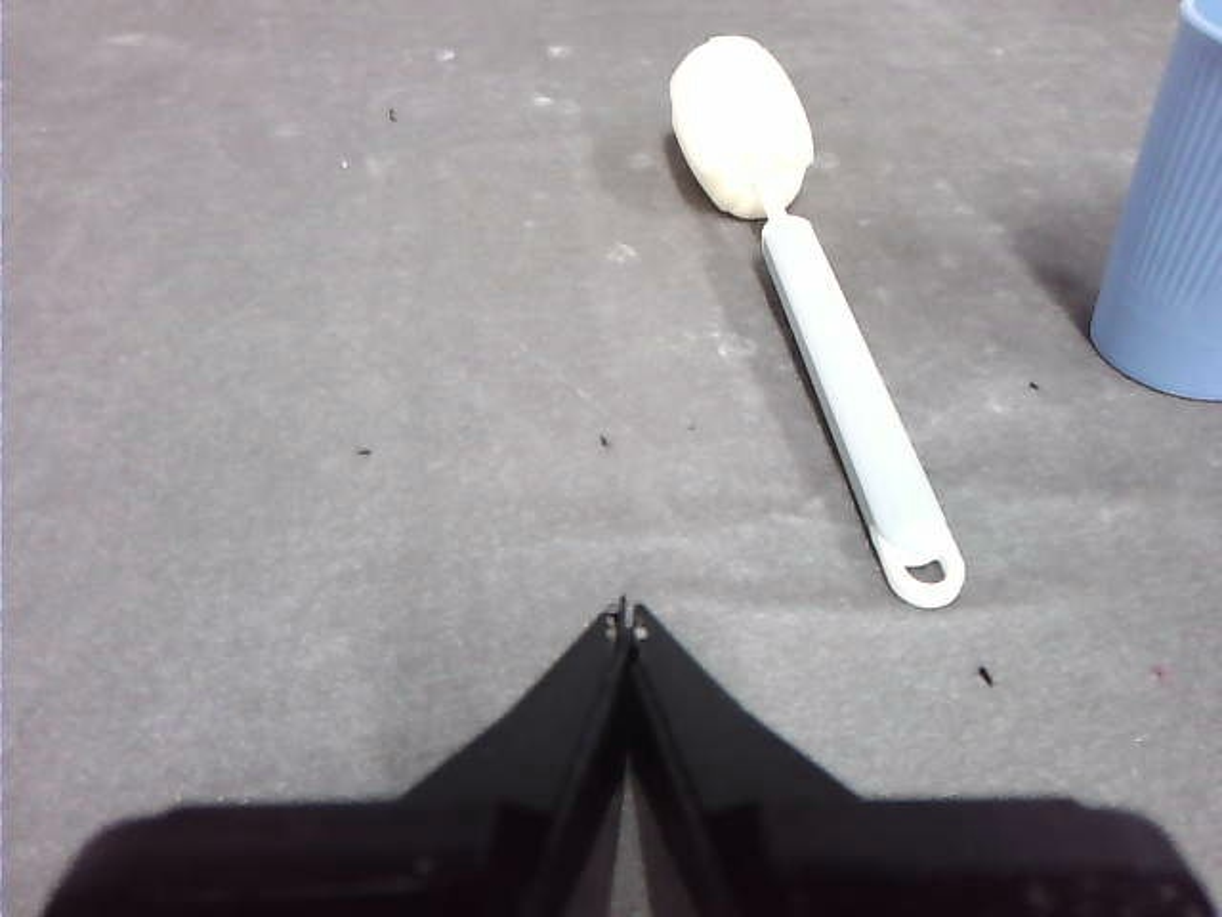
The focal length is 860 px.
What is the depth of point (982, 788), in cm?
19.0
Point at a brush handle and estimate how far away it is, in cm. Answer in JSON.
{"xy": [909, 533], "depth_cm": 23.0}
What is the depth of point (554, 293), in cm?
32.5
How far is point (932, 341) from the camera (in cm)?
30.8
